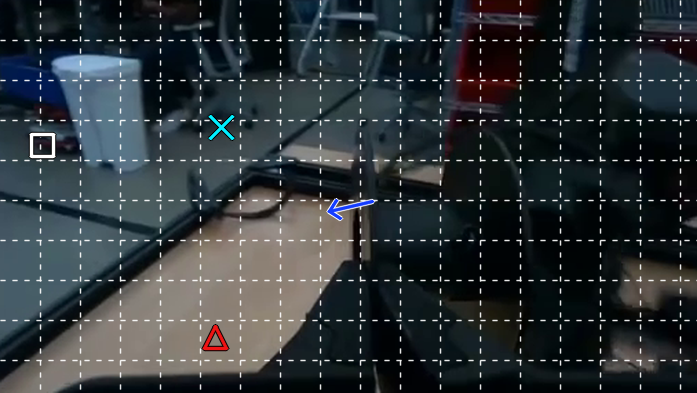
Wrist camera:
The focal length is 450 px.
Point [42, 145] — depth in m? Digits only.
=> 3.08
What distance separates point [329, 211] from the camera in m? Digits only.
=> 0.63
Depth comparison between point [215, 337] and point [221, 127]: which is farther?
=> point [221, 127]
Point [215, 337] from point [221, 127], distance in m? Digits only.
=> 3.27
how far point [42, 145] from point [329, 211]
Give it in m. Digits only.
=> 3.27
